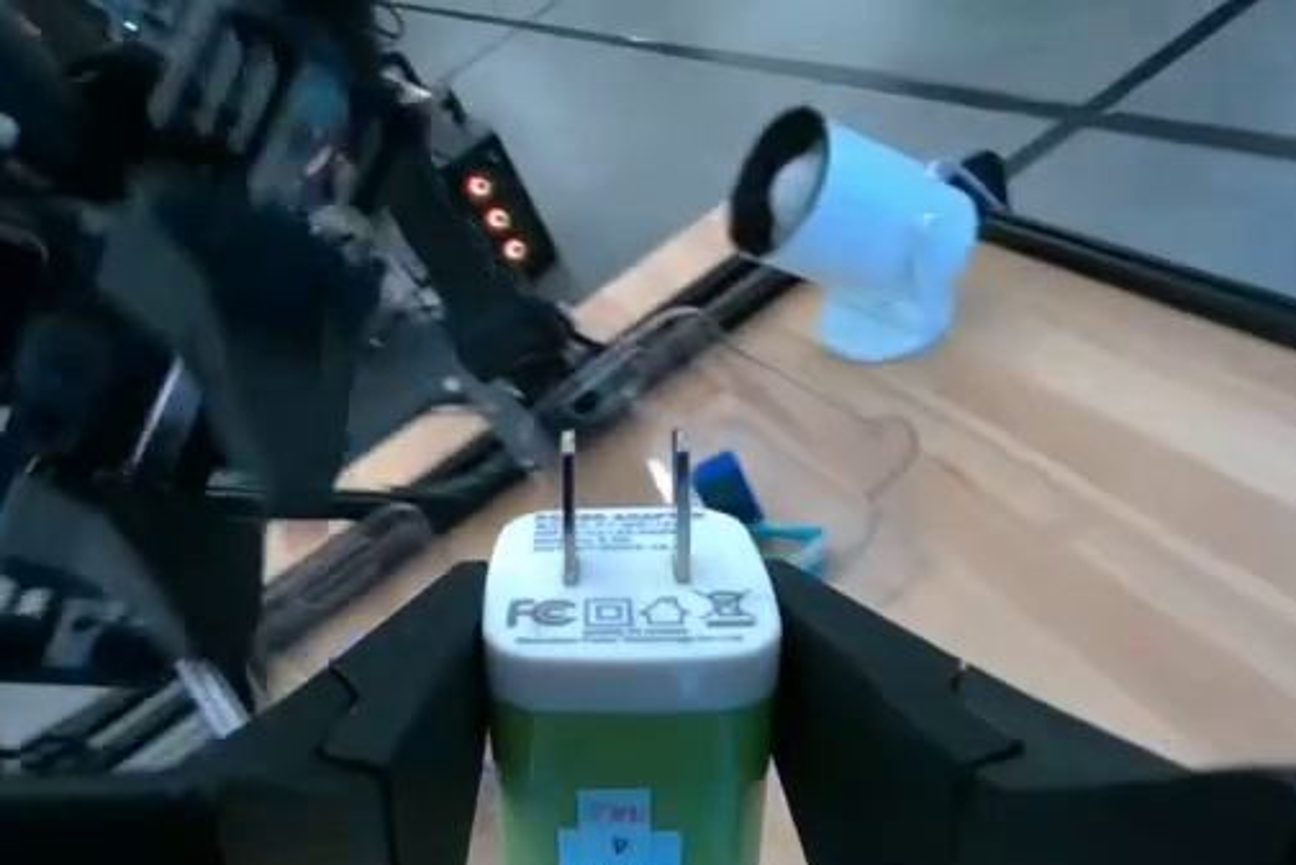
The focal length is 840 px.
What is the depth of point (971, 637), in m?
0.47
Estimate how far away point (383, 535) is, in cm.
73.8
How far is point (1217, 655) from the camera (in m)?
0.41
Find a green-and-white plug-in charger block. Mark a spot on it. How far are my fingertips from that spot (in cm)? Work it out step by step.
Where the fingertips would meet: pixel (631, 600), depth ≈ 10.9 cm
Green-and-white plug-in charger block: pixel (630, 707), depth ≈ 8.5 cm
Ahead = object depth − fingertip depth = 8.5 − 10.9 = -2.4 cm
Right of the fingertips ≈ -0.2 cm
Down from the fingertips ≈ 0.7 cm
Straight-line distance = √(ahead² + right² + down²) = √((-2.4)² + (-0.2)² + 0.7²) = 2.5 cm
